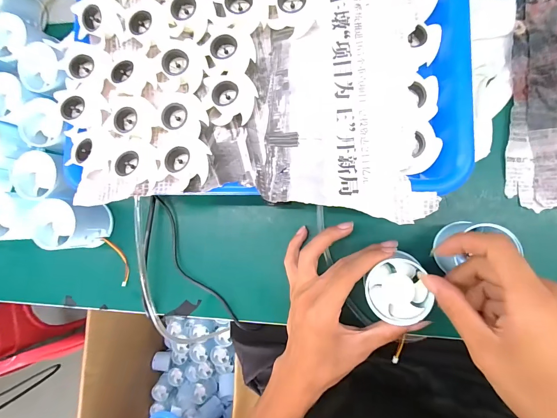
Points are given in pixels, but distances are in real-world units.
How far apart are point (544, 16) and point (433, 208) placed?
0.782ft

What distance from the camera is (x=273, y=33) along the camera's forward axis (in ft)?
0.805

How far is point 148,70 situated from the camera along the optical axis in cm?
25.5

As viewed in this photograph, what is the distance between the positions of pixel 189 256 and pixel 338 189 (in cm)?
19.7

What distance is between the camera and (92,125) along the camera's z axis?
25.9 centimetres

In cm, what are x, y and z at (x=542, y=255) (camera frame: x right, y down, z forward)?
(24.9, 4.3, 27.6)

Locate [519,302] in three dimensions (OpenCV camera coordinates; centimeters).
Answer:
(13.2, 5.1, 16.3)

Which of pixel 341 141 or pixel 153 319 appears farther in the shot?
pixel 153 319

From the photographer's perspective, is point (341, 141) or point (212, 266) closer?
point (341, 141)

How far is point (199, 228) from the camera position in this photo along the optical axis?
34.3 cm

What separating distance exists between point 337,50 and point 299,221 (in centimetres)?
16.6

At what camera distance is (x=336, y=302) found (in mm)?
244

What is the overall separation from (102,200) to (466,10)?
0.322 meters

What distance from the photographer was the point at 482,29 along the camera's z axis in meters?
0.294

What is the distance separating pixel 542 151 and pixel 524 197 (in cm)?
4.7

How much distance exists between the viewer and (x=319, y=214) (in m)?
0.298

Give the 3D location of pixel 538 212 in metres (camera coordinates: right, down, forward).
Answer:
(0.247, 0.003, 0.277)

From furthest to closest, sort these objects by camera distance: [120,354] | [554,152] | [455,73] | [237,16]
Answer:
1. [120,354]
2. [554,152]
3. [237,16]
4. [455,73]

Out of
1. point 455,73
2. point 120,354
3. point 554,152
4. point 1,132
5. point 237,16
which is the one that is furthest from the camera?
point 120,354

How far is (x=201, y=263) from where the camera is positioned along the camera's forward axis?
341mm

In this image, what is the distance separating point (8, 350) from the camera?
729 mm

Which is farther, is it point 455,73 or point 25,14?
point 25,14

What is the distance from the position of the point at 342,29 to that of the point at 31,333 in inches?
37.14
